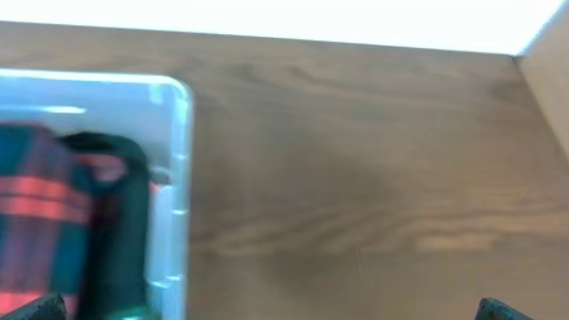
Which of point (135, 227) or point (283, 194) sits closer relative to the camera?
point (135, 227)

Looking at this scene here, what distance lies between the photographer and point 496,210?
0.519 m

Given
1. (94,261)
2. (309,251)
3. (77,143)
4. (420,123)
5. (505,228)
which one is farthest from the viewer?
(420,123)

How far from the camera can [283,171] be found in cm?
50.0

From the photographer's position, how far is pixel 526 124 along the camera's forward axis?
615 mm

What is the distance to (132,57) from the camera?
56.4 centimetres

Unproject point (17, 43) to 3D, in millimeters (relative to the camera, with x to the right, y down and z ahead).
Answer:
(-362, -157, 545)

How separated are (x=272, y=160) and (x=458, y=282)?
0.254 meters

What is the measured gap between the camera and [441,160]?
551mm

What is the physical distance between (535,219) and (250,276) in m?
0.367

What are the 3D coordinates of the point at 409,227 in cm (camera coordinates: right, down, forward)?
(14.6, 7.9, 48.5)

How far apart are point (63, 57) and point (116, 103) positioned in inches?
9.09

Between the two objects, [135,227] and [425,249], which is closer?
[135,227]

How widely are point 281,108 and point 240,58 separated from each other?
0.103m

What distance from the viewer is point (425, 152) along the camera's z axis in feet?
1.816

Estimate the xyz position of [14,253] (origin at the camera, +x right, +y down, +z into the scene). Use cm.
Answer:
(-17.2, 6.0, 25.1)

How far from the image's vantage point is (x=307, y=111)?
1.836 ft

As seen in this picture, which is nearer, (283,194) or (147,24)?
(283,194)

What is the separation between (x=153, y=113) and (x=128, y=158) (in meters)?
0.051

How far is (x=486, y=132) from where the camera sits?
59.3 centimetres

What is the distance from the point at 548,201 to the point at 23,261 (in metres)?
0.585

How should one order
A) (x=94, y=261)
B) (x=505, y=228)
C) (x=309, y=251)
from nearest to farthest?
(x=94, y=261)
(x=309, y=251)
(x=505, y=228)

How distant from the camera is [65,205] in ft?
0.912
